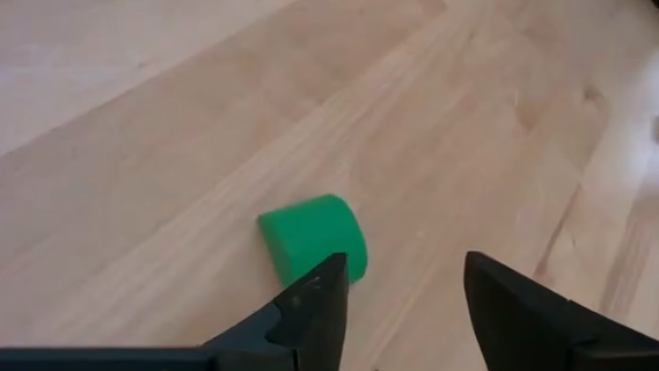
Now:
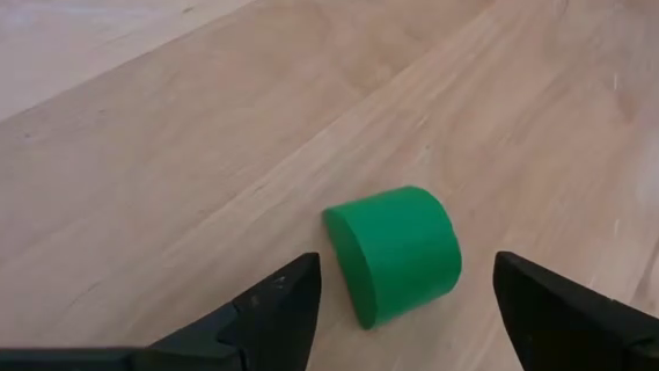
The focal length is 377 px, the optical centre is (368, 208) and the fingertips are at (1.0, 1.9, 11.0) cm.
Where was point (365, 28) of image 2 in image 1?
[292, 68]
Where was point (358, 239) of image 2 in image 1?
[284, 241]
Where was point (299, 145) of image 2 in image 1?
[238, 166]
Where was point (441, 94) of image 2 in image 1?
[360, 118]
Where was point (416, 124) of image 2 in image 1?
[338, 144]
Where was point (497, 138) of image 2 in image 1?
[409, 151]
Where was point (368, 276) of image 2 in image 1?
[291, 266]
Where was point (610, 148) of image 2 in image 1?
[512, 155]
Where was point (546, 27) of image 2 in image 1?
[453, 57]
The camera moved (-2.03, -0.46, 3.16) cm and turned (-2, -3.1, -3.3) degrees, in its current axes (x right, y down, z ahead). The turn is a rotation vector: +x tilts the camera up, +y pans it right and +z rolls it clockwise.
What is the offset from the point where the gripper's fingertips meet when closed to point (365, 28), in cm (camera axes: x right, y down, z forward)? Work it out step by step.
Same point in image 1: (292, 68)
Lens distortion: small
With the camera's turn undone = (292, 68) rotated by (2, 3.1, 3.3) degrees = (321, 51)
Disparity in x = 321 - 365 = -44 px
Pixels from centre = 321 - 368 = -47 px
Depth = (focal length * move right - pixels from centre * move ahead) / disparity = (377 * (-2.03) - (-47) * 3.16) / (-44) = (-765.31 - (-148.52)) / (-44) = -616.79 / (-44) = 14.0 cm
Right of the camera = (x - centre x) * depth / focal length = (365 - 368) * 14.0 / 377 = -0.1 cm
Down from the camera = (y - centre y) * depth / focal length = (28 - 208) * 14.0 / 377 = -6.7 cm
From the fingertips = (right, down, depth) - fingertips = (-0.1, -6.7, 14.0) - (1.0, 1.9, 11.0) = (-1.1, -8.6, 3.0) cm
Between the fingers? no
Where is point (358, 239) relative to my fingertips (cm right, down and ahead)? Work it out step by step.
Same point in image 1: (284, 241)
Lens distortion: small
With the camera's turn undone = (284, 241) rotated by (2, 3.1, 3.3) degrees = (304, 223)
Disparity in x = 304 - 358 = -54 px
Pixels from centre = 304 - 368 = -64 px
Depth = (focal length * move right - pixels from centre * move ahead) / disparity = (377 * (-2.03) - (-64) * 3.16) / (-54) = (-765.31 - (-202.24)) / (-54) = -563.07 / (-54) = 10.4 cm
Right of the camera = (x - centre x) * depth / focal length = (358 - 368) * 10.4 / 377 = -0.3 cm
Down from the camera = (y - centre y) * depth / focal length = (239 - 208) * 10.4 / 377 = 0.9 cm
From the fingertips = (right, down, depth) - fingertips = (-0.3, 0.9, 10.4) - (1.0, 1.9, 11.0) = (-1.3, -1.0, -0.6) cm
Between the fingers? maybe
